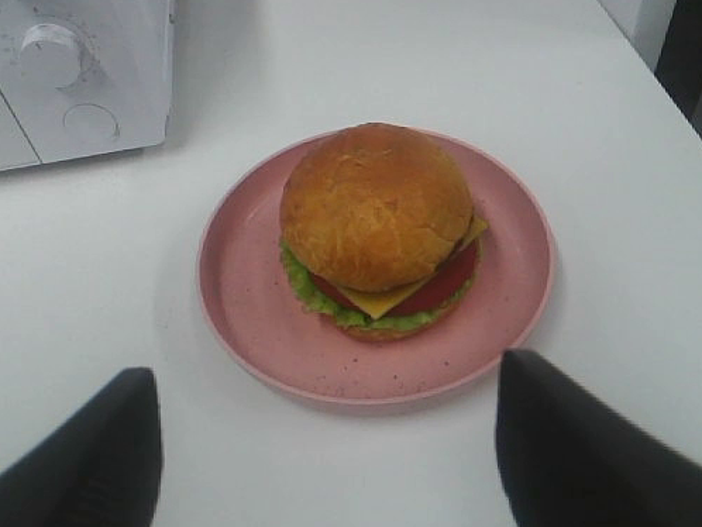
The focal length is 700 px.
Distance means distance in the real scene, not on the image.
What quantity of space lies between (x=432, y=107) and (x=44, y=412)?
0.340 meters

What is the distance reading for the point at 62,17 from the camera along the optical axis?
0.415 metres

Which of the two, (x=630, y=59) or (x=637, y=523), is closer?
(x=637, y=523)

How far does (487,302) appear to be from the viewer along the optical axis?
409 mm

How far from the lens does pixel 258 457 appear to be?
376mm

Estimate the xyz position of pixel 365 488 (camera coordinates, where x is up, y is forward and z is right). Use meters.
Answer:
(-0.112, 0.362, 0.007)

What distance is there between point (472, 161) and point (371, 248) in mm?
153

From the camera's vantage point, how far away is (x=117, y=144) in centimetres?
49.5

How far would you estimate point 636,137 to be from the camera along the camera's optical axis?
50.3 cm

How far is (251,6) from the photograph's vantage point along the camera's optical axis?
2.106 ft

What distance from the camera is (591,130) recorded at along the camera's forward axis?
0.510 metres

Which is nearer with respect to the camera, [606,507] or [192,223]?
[606,507]

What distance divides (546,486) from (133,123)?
441mm

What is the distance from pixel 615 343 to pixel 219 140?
309mm

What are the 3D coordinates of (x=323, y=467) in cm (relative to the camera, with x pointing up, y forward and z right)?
(-10.5, 37.0, -1.4)

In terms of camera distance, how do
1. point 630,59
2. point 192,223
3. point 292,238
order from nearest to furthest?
point 292,238, point 192,223, point 630,59

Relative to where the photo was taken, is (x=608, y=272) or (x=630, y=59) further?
(x=630, y=59)

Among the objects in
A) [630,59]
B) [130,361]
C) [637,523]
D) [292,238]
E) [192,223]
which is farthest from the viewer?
[630,59]

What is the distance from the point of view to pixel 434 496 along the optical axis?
358 mm

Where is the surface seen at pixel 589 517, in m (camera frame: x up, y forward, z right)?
(-0.031, 0.089, 0.029)

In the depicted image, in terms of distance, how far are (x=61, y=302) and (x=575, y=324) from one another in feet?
1.030

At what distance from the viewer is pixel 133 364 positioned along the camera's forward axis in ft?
1.358

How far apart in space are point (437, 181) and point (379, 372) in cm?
11.1
